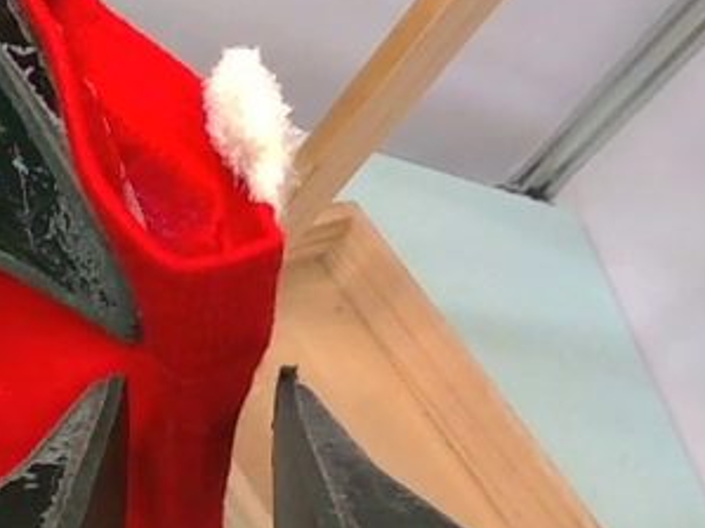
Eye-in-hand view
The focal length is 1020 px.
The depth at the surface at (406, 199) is 0.87 m.
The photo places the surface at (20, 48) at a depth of 0.15 m.
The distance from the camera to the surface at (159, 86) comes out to 0.14 m.
